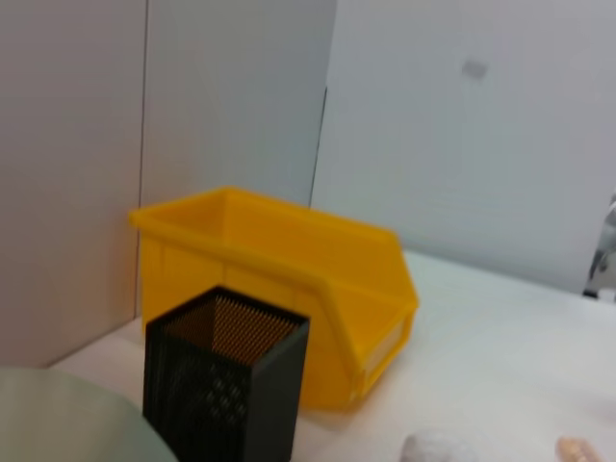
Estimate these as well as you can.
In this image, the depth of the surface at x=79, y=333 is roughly 489mm.
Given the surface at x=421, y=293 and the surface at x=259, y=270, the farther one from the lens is the surface at x=421, y=293.
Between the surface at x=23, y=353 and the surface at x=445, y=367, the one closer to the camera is the surface at x=23, y=353.
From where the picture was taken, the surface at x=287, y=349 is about 341mm away.
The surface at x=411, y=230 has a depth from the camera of 843mm.
